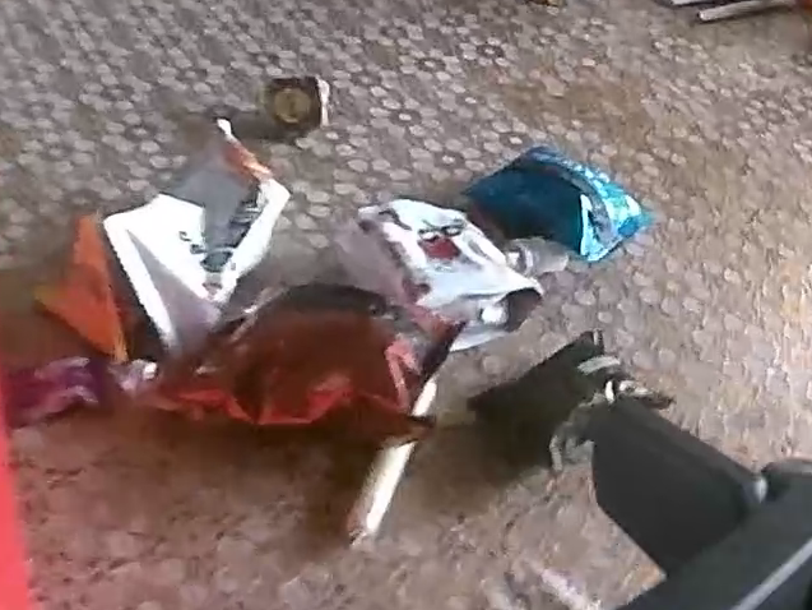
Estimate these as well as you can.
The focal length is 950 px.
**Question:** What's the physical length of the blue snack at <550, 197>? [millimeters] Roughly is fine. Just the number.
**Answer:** 74

